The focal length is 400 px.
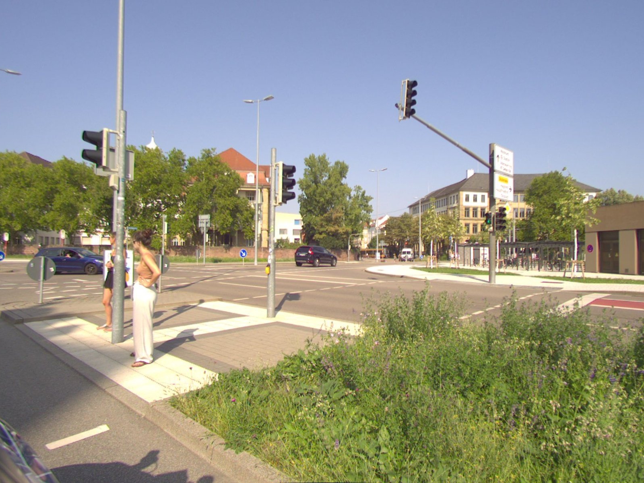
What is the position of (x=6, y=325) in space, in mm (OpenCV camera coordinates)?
(-5997, 1546, 7759)

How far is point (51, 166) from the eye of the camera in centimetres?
7403

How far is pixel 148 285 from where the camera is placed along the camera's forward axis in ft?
16.4

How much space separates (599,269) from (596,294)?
1787cm

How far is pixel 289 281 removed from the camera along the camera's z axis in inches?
695

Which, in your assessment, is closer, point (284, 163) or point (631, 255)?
point (284, 163)

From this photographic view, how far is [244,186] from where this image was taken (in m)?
73.0

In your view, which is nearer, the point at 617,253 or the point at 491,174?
the point at 491,174

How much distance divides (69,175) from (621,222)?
74.1 m

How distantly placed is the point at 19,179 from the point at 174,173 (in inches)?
1130

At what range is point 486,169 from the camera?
60.0ft

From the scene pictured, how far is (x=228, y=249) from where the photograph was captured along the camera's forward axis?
71.5m

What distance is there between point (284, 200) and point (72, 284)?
12.9 m

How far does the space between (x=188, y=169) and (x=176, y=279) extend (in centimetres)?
5727

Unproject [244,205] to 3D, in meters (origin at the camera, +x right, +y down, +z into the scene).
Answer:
(-13.96, -6.20, 72.17)

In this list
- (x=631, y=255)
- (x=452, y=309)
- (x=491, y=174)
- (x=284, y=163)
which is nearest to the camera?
(x=284, y=163)

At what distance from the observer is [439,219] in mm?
33331

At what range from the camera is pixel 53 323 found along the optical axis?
25.2 feet

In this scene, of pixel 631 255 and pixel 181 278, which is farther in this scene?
pixel 631 255

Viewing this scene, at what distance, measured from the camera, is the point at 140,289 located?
193 inches

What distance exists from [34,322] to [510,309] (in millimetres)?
10101

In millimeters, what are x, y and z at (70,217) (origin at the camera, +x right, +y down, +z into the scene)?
(-41359, -3886, 66772)

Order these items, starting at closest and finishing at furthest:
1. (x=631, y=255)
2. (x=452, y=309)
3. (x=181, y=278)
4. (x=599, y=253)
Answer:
(x=452, y=309) → (x=181, y=278) → (x=631, y=255) → (x=599, y=253)
